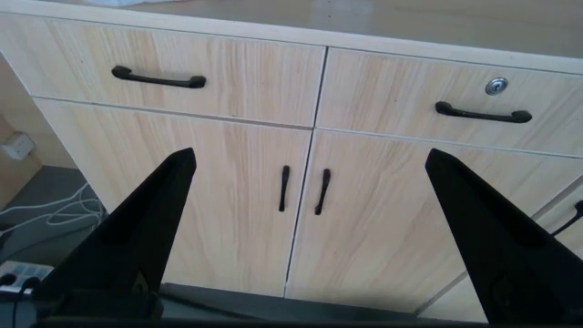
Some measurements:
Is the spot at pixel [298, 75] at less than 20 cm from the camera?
no

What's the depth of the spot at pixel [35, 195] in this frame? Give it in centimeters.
126.6

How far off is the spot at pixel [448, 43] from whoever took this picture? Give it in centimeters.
35.1

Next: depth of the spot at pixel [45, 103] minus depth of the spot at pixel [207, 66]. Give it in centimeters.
7.8

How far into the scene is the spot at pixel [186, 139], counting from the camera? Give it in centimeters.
49.1

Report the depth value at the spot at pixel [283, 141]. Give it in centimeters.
47.4

